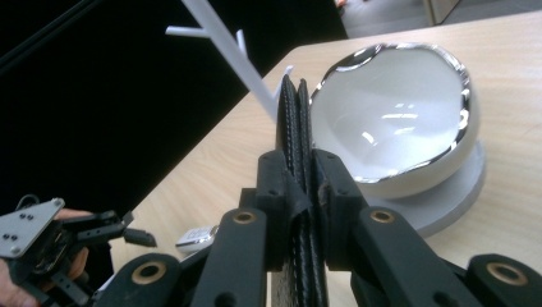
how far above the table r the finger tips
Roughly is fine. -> 162 millimetres
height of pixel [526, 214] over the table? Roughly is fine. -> 0 millimetres
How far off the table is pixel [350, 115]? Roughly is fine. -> 77 millimetres
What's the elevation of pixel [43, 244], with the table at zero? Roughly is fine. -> 135 millimetres
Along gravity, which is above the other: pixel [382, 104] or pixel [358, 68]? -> pixel [358, 68]
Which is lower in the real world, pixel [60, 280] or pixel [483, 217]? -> pixel [483, 217]
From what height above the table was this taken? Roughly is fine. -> 233 millimetres
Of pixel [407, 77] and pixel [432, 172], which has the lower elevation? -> pixel [432, 172]
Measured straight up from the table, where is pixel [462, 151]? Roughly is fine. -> 60 millimetres
